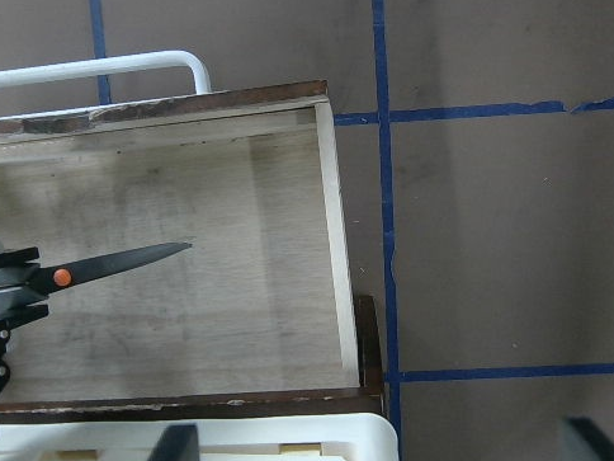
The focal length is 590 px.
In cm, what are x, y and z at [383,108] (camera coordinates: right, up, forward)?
(6.6, 10.5, 49.8)

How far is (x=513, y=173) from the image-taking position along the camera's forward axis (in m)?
0.498

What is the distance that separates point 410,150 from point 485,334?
0.180 m

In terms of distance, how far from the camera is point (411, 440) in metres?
0.550

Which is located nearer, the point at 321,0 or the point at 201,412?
the point at 201,412

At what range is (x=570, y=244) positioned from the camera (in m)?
0.505

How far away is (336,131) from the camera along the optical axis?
0.505 metres

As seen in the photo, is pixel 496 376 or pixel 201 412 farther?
pixel 496 376

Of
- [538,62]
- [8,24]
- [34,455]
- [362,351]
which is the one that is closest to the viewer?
[34,455]

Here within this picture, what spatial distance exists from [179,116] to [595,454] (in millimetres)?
276

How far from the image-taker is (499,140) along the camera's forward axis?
0.494 meters

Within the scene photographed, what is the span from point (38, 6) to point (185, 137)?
240 mm

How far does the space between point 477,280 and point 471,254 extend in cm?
2.4

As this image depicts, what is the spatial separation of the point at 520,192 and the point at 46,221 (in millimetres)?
376

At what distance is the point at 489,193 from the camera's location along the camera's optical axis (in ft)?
1.651

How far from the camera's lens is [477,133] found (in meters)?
0.495

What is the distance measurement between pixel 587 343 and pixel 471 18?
30.5 centimetres

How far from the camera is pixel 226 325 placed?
405 mm

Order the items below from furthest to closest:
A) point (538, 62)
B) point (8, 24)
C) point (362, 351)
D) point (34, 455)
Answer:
1. point (8, 24)
2. point (538, 62)
3. point (362, 351)
4. point (34, 455)

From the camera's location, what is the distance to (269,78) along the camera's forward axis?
503mm

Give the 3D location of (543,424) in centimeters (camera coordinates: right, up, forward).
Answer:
(21.9, -17.9, 53.7)

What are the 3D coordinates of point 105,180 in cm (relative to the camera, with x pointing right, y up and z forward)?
(-13.6, 3.4, 40.5)

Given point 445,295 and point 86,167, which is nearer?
point 86,167
